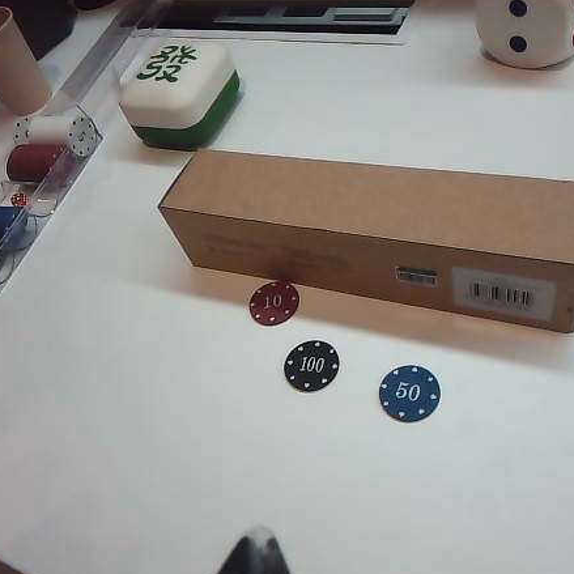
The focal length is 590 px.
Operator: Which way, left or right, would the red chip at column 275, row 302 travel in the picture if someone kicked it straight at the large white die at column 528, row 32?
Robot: right
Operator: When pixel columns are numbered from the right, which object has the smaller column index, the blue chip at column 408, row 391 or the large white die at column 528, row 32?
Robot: the large white die
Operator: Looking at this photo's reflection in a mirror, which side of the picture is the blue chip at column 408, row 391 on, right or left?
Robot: left
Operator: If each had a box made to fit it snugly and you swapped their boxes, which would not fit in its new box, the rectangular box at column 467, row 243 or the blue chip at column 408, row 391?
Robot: the rectangular box
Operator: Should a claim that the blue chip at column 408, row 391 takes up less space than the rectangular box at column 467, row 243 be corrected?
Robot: no
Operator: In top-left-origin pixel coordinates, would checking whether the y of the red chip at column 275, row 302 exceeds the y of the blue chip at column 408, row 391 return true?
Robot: no
